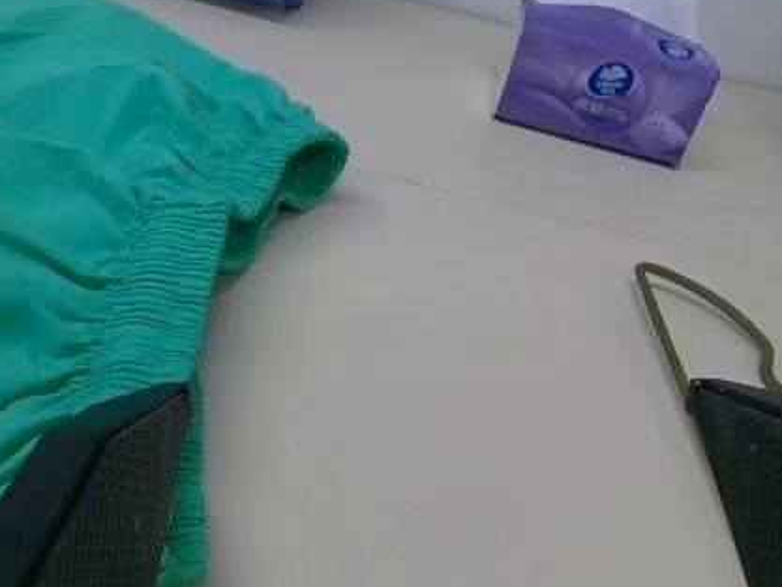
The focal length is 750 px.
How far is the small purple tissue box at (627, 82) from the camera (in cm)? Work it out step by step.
True size ≈ 12.4 cm
Edge pixels: (514, 52), (706, 104)
Size in the image = √((706 - 514)² + (104 - 52)²) = 199 px
Depth = focal length × true size / size in the image = 750 × 12.4 / 199 = 46.7 cm
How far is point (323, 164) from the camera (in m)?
0.32
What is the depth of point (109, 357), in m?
0.17
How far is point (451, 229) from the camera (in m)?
0.32
